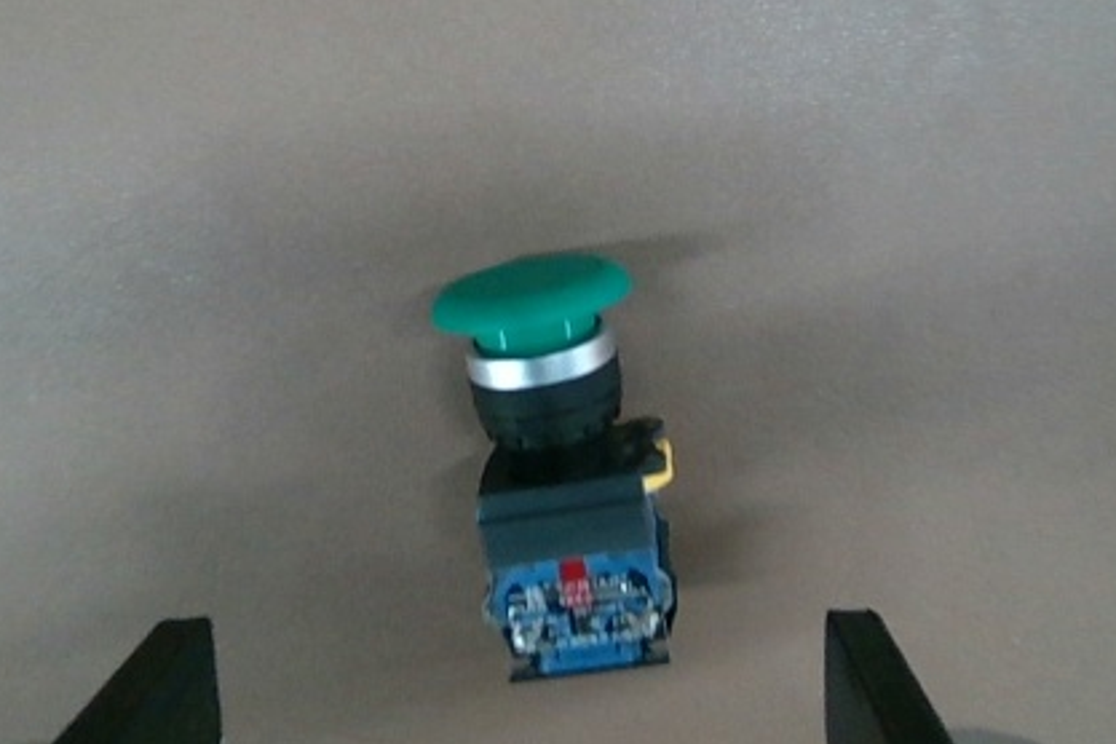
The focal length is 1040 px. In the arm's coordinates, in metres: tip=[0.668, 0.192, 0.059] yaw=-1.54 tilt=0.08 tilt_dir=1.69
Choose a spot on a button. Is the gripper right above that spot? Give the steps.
Button: pixel (558, 467)
Where the gripper would land: (543, 557)
Gap right in the picture ~ 0.002 m
Gap up in the picture ~ 0.016 m
Picture right, in the arm's axes = (cos(yaw), sin(yaw)) = (cos(-1.54), sin(-1.54)) = (0.031, -1.000)
Picture up, in the arm's axes = (-sin(yaw), cos(yaw)) = (1.000, 0.031)
Move = gap right * picture right + gap up * picture up = 0.002 * (0.031, -1.000) + 0.016 * (1.000, 0.031) = (0.016, -0.002) m
New position = tip + move = (0.668, 0.192) + (0.016, -0.002) = (0.684, 0.190) m
Length of the move = sqrt(0.016**2 + (-0.002)**2) = 0.016 m
Lined up (within 0.02 m)? 0.016 < 0.02, so yes
